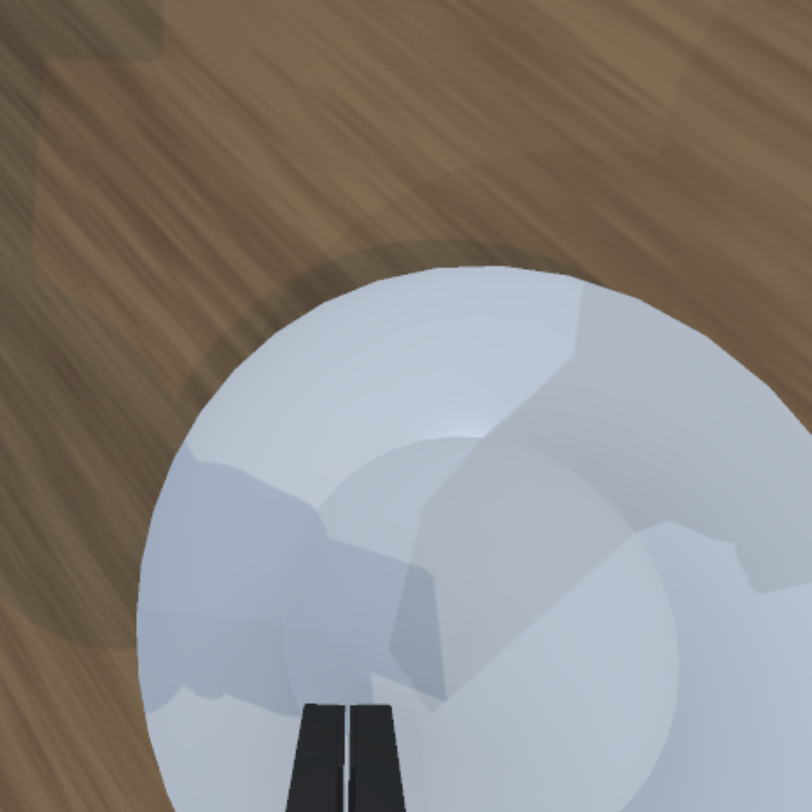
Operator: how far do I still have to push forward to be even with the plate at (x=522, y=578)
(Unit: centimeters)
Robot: Approx. 1.2 centimeters
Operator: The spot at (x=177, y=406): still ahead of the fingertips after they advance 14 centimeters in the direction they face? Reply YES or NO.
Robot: NO
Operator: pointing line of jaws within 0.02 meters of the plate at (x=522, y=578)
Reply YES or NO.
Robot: NO
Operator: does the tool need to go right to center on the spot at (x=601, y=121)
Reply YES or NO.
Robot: YES
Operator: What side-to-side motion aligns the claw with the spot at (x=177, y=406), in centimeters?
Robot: 4.4 centimeters left
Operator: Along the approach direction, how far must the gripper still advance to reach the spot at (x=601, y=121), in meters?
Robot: Approx. 0.041 meters
